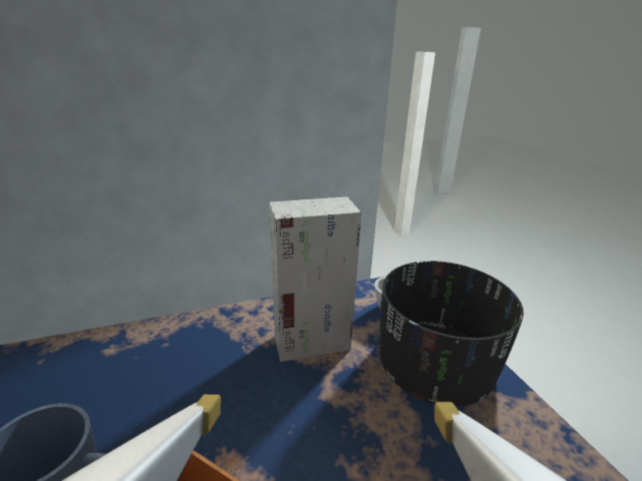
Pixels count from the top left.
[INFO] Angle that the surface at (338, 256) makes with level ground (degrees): 90
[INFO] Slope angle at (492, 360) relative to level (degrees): 88
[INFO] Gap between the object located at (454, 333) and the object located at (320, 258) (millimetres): 33
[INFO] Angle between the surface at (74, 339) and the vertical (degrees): 90
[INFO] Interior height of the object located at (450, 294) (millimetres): 104
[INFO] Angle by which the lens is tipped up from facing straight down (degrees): 63
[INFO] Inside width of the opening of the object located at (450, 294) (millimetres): 161
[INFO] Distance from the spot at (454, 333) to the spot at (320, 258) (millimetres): 256
